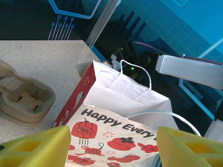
Prompt: How far must the arm move sideways so the gripper is aligned with the brown pulp cup carrier at <24, 99> (cm)? Roughly is fine.
Response: 23 cm left.

Prompt: gripper pushed 11 cm where it points... still short of the brown pulp cup carrier at <24, 99>? (yes/no)
Response: Yes.

